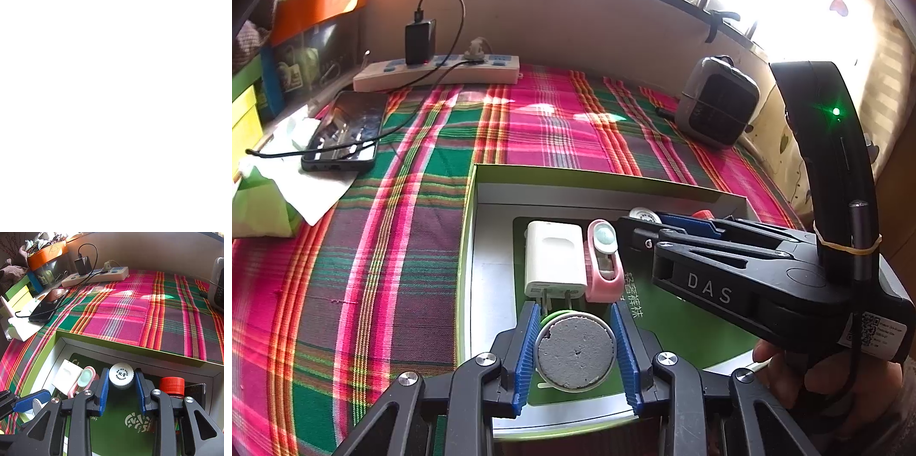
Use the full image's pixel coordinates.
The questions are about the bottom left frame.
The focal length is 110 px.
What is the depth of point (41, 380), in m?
0.13
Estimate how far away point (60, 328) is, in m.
0.20
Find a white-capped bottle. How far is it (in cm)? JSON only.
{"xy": [121, 375], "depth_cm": 11.4}
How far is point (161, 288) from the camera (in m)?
0.24
